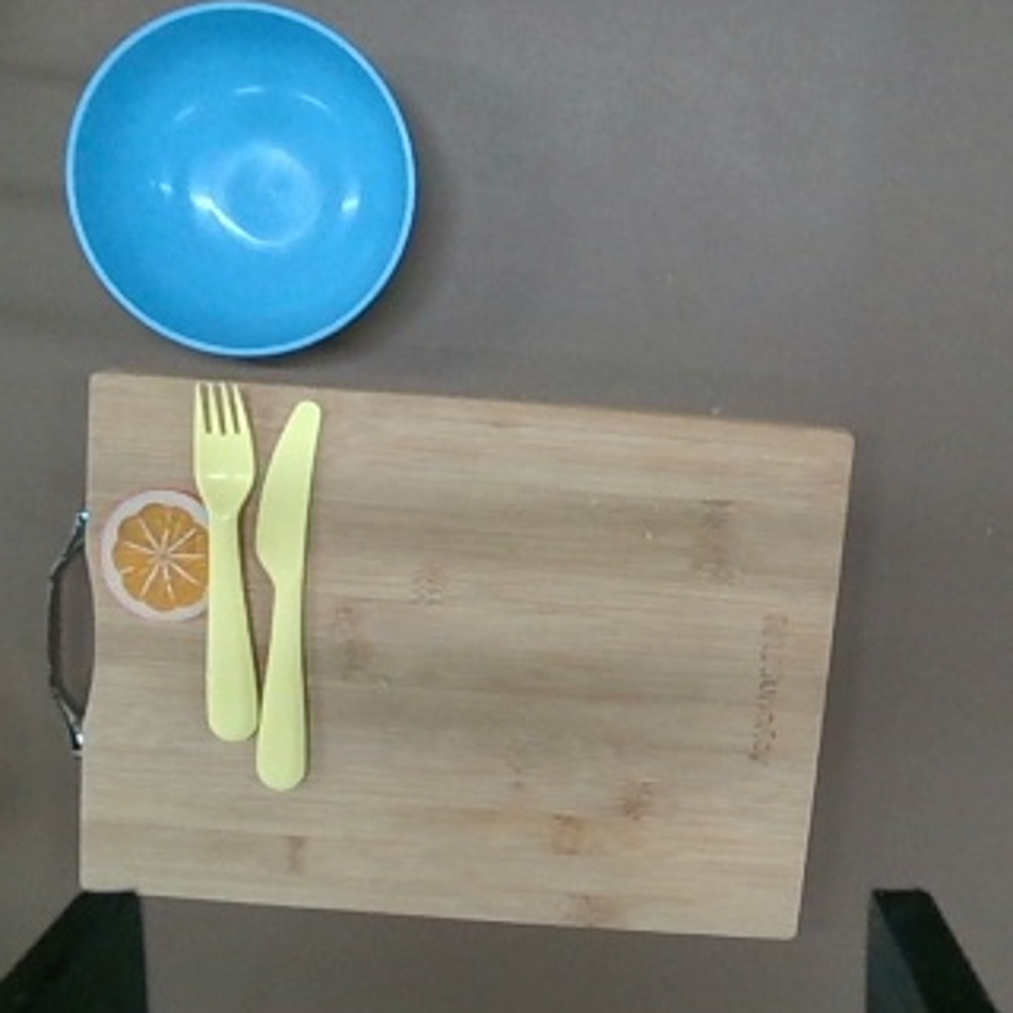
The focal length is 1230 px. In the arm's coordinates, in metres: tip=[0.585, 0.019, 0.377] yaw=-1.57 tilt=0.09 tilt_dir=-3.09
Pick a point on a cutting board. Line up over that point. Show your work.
Cutting board: pixel (571, 606)
Where the gripper would land: (558, 447)
Error right in the picture ≈ 0.004 m
Error up in the picture ≈ -0.070 m
Picture right, in the arm's axes = (cos(yaw), sin(yaw)) = (cos(-1.57), sin(-1.57)) = (0.001, -1.000)
Picture up, in the arm's axes = (-sin(yaw), cos(yaw)) = (1.000, 0.001)
Move = error right × picture right + error up × picture up = 0.004 × (0.001, -1.000) + (-0.070) × (1.000, 0.001) = (-0.070, -0.004) m
Goal = tip + move = (0.585, 0.019) + (-0.070, -0.004) = (0.515, 0.015) m
Distance to move = √((-0.070)² + (-0.004)²) = 0.070 m
Lined up before moving (within 0.02 m)? 0.070 ≥ 0.02, so no
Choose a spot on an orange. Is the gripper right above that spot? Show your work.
Orange: pixel (156, 533)
Where the gripper would land: (558, 447)
Error right in the picture ≈ -0.174 m
Error up in the picture ≈ -0.032 m
Picture right, in the arm's axes = (cos(yaw), sin(yaw)) = (cos(-1.57), sin(-1.57)) = (0.001, -1.000)
Picture up, in the arm's axes = (-sin(yaw), cos(yaw)) = (1.000, 0.001)
Move = error right × picture right + error up × picture up = -0.174 × (0.001, -1.000) + (-0.032) × (1.000, 0.001) = (-0.032, 0.174) m
Goal = tip + move = (0.585, 0.019) + (-0.032, 0.174) = (0.553, 0.193) m
Distance to move = √((-0.032)² + 0.174²) = 0.177 m
Lined up (within 0.02 m)? 0.177 ≥ 0.02, so no
